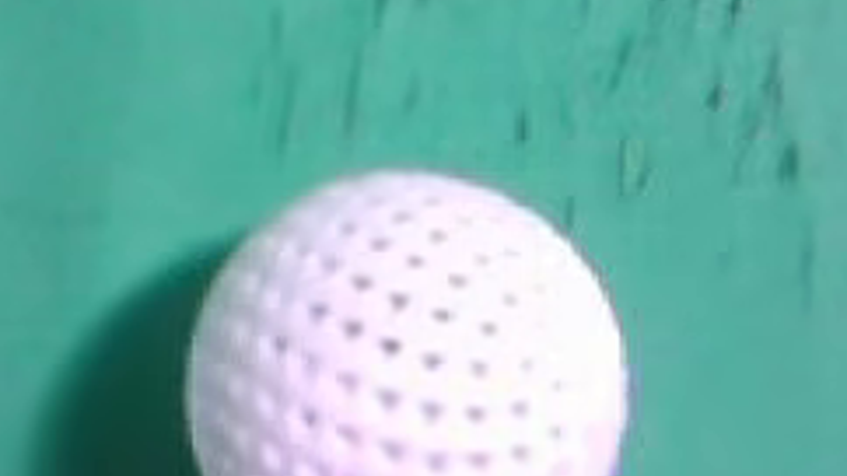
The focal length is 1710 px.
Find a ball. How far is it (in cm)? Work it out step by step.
Pixel: (411, 386)
Endpoints: (187, 392), (624, 392)
Apparent span = 624 - 187 = 437 px
Real span ≈ 3.9 cm
Distance from the camera = focal length · real span / apparent span = 1710 · 3.9 / 437 = 15.3 cm
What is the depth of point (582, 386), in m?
0.147
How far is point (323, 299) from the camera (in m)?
0.146
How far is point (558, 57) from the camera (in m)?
0.178
